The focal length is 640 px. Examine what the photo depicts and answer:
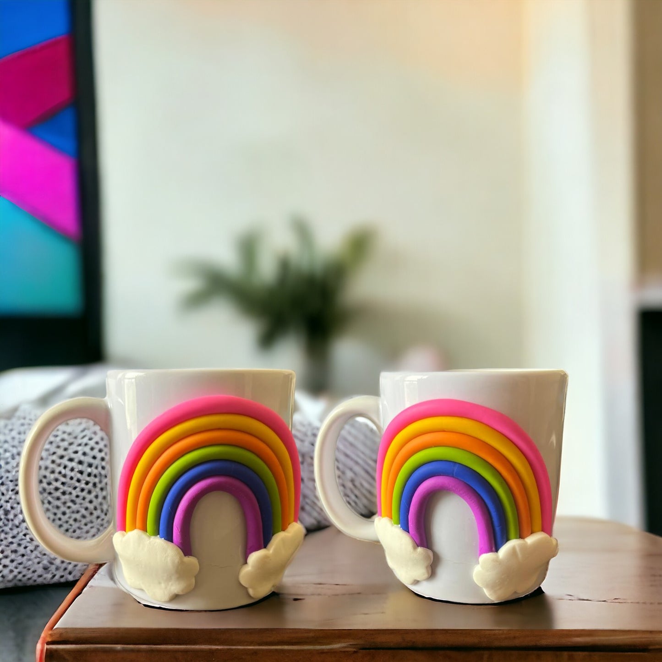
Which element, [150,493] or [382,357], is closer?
[150,493]

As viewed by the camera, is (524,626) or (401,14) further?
(401,14)

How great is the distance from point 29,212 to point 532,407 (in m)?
0.97

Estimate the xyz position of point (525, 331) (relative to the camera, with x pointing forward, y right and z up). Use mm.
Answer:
(1229, 375, -2)

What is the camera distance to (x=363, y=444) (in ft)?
1.78

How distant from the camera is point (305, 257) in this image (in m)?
1.25

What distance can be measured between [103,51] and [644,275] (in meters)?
1.02

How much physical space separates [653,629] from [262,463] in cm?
19

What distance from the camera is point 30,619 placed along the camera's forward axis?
374 millimetres

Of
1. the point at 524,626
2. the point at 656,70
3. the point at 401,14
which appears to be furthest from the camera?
the point at 401,14

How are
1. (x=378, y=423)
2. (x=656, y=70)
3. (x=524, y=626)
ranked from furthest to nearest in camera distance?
(x=656, y=70) → (x=378, y=423) → (x=524, y=626)

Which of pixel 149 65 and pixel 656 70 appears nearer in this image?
pixel 656 70

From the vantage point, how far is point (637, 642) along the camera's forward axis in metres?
0.28

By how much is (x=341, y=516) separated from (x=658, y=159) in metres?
0.91

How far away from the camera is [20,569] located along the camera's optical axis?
0.41m

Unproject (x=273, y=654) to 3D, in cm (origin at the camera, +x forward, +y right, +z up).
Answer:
(28, -3, -14)

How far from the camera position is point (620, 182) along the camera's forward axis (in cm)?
103

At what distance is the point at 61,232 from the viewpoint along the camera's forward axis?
109cm

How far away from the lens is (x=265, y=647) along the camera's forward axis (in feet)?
0.92

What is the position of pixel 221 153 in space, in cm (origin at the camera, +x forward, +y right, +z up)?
(124, -21, 35)

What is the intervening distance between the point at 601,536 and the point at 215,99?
3.48 ft

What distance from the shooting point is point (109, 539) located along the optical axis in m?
0.35

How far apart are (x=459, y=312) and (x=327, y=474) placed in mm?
919
